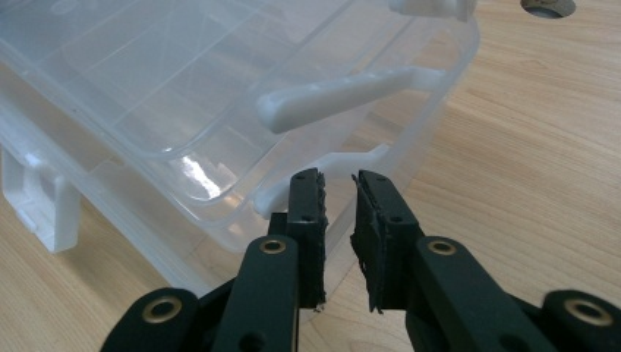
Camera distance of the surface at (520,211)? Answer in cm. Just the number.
21.1
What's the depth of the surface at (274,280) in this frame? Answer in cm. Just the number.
6.2
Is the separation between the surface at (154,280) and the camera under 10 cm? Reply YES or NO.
NO
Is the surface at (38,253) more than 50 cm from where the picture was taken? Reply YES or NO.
NO
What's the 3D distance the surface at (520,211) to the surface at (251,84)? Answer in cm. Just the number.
23.3
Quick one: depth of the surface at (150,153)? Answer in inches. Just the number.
10.2
